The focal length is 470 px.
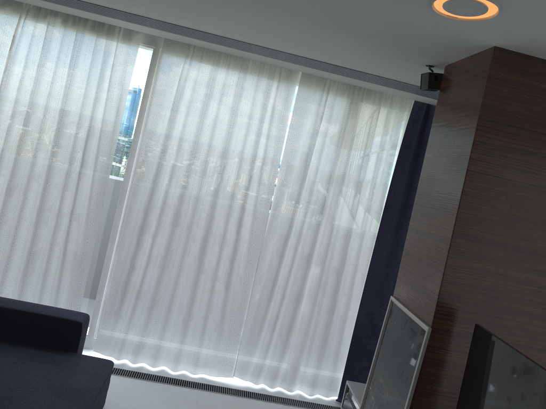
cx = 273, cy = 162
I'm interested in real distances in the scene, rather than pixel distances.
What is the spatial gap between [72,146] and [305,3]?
7.68 feet

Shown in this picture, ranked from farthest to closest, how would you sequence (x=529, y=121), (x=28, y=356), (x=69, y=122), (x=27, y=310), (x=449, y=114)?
(x=69, y=122) → (x=27, y=310) → (x=28, y=356) → (x=449, y=114) → (x=529, y=121)

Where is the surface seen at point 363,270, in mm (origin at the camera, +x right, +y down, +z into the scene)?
(750, 895, 3907)

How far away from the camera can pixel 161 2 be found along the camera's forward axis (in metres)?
2.71

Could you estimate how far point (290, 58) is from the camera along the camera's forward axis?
3.35m

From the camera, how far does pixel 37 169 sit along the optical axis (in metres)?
3.68

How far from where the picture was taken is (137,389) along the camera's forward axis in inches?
132

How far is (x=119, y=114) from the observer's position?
12.2 ft

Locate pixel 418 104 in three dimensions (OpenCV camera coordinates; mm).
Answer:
(1200, -478, 3889)

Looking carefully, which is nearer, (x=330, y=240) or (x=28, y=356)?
(x=28, y=356)

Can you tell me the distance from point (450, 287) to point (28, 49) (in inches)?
134

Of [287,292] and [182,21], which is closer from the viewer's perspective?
[182,21]

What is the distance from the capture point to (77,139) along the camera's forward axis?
12.1 ft

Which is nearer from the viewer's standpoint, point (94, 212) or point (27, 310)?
point (27, 310)

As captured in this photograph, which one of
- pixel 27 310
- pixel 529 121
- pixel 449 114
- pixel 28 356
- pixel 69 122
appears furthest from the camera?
pixel 69 122

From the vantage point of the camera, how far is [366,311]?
12.7 ft

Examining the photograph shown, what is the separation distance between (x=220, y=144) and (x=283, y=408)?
6.82 ft

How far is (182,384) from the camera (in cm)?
365

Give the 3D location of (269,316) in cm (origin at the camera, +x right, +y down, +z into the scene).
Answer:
(-3, 125, 383)

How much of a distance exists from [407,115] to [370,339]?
73.5 inches

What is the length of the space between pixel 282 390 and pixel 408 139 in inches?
90.6

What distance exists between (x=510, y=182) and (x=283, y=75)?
2047 millimetres

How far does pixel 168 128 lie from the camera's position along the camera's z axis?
365 cm
